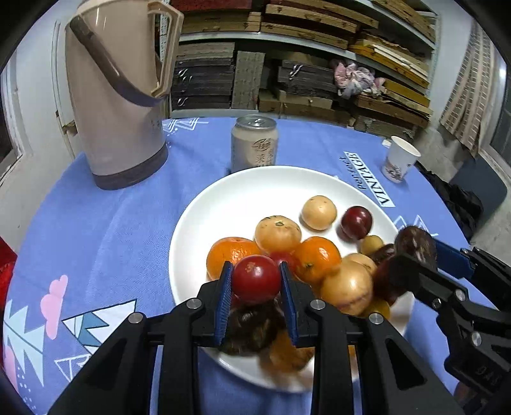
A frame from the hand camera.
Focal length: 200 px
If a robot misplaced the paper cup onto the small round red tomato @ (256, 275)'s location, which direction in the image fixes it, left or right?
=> Right.
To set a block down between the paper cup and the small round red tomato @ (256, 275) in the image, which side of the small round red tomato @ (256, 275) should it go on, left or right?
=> Right.
